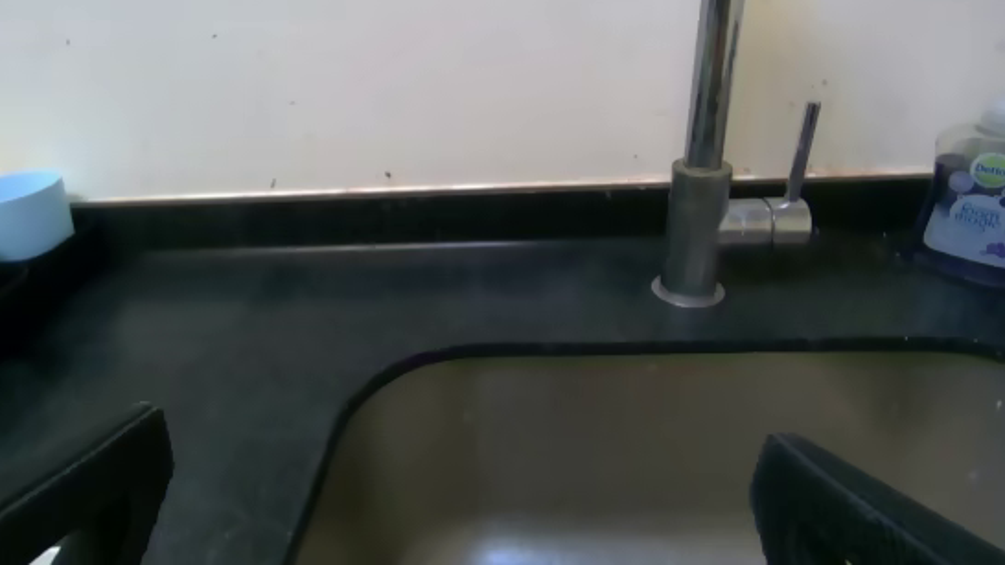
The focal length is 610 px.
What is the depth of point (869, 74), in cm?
45.5
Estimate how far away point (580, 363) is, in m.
0.380
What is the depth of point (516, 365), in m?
0.385
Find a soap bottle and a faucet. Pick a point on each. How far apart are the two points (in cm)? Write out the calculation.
Soap bottle: at (985, 221), depth ≈ 40.6 cm
Faucet: at (715, 221), depth ≈ 39.0 cm
Gap across the image ≈ 19.1 cm
Depth gap = 40.6 − 39.0 = 1.6 cm
Straight-line distance = √(gap across the image² + depth gap²) = √(19.1² + 1.6²) = 19.2 cm
